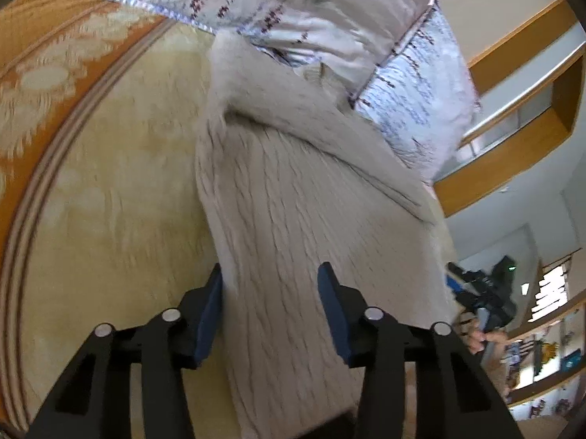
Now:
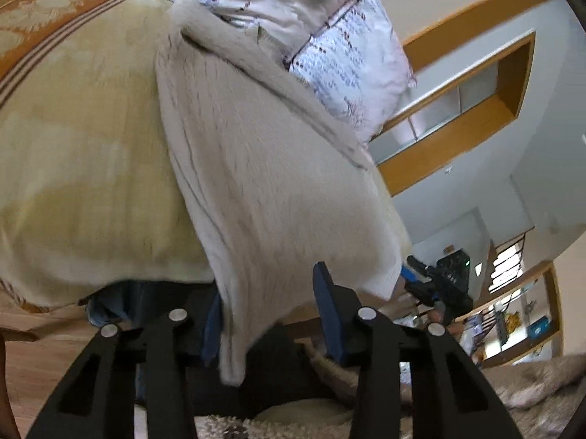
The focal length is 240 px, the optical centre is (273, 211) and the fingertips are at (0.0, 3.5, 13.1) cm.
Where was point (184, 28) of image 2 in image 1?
[229, 105]
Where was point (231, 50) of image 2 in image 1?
[294, 121]
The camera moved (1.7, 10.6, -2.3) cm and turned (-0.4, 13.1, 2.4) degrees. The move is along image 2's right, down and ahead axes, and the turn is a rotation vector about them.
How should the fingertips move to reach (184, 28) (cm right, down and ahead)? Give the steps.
Same point in image 1: (229, 105)
Lens distortion: too large to triangulate
Depth by eye ≈ 17.7 cm
Right of the camera ≈ -9.0 cm
Down from the camera ≈ -18.5 cm
From the fingertips = (right, down, depth) − fingertips = (-9.0, -18.5, 17.7) − (0.0, 3.5, 13.1) = (-9.0, -22.0, 4.6) cm
Between the fingers? no
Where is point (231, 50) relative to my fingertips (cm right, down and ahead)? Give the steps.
Same point in image 1: (294, 121)
Lens distortion: too large to triangulate
Depth by eye ≈ 23.7 cm
Right of the camera ≈ -5.1 cm
Down from the camera ≈ -19.2 cm
From the fingertips = (right, down, depth) − fingertips = (-5.1, -19.2, 23.7) − (0.0, 3.5, 13.1) = (-5.1, -22.7, 10.6) cm
Between the fingers? no
